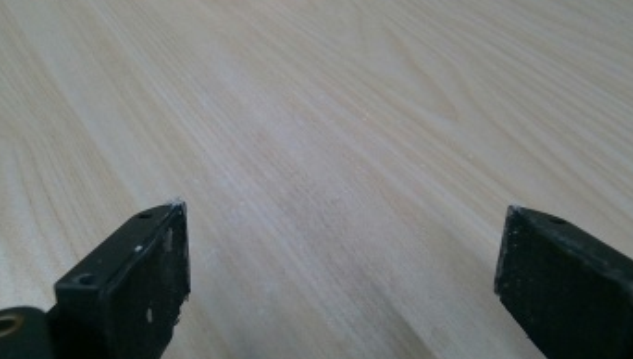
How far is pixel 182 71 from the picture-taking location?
0.174 meters

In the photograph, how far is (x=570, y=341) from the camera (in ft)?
0.249

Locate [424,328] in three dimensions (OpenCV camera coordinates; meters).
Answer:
(0.033, 0.046, 0.124)

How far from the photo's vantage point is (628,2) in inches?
9.70

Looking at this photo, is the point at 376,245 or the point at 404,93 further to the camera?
the point at 404,93

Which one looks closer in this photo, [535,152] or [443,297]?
[443,297]

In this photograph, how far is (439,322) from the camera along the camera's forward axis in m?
0.126

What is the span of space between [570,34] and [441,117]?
10.8 cm

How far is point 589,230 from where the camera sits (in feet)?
0.498

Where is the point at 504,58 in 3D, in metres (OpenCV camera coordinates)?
(0.093, -0.060, 0.204)

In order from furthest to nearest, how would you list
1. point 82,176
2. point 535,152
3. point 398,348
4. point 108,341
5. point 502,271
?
point 535,152, point 82,176, point 398,348, point 502,271, point 108,341

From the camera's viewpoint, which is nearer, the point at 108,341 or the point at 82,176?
the point at 108,341

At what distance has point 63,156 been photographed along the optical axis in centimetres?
14.3

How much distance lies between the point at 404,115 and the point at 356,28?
5.9cm

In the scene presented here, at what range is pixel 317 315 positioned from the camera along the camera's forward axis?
12.2cm

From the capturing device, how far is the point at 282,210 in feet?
0.465

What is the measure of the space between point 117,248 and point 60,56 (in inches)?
5.67

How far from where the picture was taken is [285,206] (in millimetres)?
143

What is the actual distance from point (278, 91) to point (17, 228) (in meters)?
0.108

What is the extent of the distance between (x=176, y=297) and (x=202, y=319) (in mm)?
38

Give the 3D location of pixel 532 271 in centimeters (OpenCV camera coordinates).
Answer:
(4.6, 1.9, 8.6)

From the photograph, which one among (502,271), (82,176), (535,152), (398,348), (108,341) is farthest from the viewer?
(535,152)

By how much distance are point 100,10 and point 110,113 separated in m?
0.068
